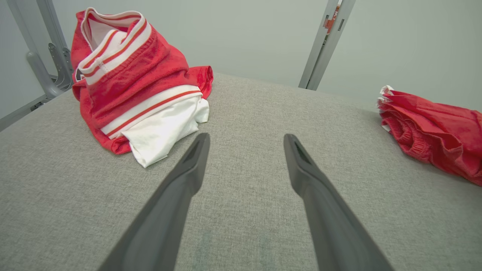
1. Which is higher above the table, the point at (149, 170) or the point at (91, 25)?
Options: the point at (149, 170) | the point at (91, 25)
the point at (91, 25)
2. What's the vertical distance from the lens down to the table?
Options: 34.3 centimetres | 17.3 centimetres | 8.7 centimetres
17.3 centimetres
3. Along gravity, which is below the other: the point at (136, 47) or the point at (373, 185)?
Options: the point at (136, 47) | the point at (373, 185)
the point at (373, 185)
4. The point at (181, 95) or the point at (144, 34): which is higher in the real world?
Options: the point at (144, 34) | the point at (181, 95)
the point at (144, 34)
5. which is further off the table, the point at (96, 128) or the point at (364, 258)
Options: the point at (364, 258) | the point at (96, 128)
the point at (364, 258)
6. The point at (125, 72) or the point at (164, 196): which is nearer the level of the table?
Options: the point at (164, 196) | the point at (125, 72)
the point at (125, 72)
